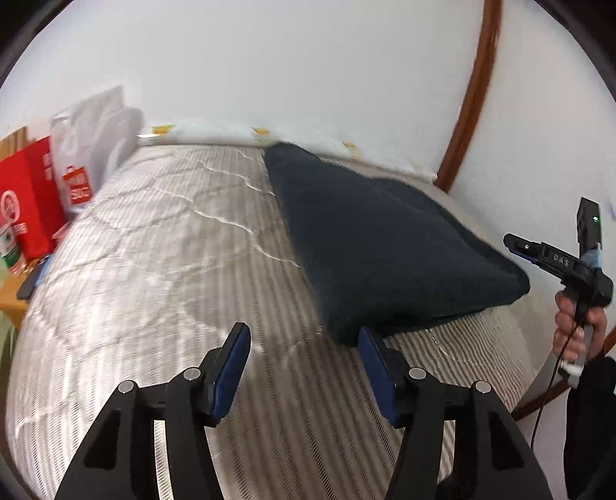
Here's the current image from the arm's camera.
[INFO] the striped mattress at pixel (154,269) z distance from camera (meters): 0.200
